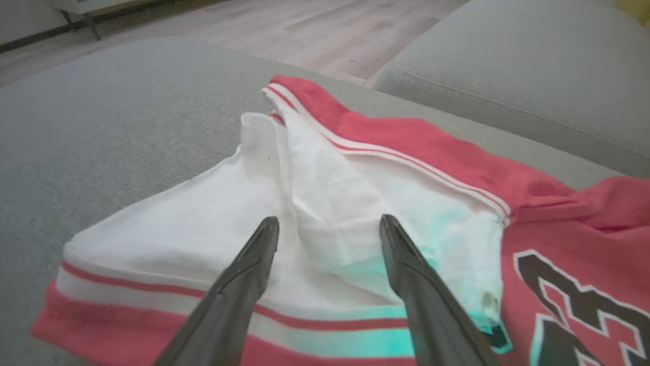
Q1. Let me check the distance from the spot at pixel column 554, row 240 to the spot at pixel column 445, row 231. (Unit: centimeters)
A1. 7 cm.

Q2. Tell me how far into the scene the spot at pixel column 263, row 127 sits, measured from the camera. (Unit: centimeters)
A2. 14 cm.

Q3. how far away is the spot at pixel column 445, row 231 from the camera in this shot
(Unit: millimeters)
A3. 118 mm.

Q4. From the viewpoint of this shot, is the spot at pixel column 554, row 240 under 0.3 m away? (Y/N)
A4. Y.

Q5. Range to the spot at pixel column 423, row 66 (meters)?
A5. 0.41 m.

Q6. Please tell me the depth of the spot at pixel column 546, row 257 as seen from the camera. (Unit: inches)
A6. 5 in.

